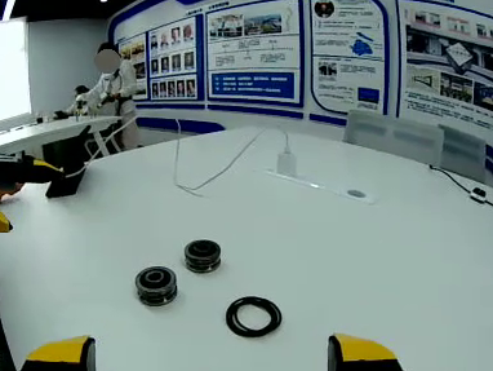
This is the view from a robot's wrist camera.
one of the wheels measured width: 4 centimetres
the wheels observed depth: 25 centimetres
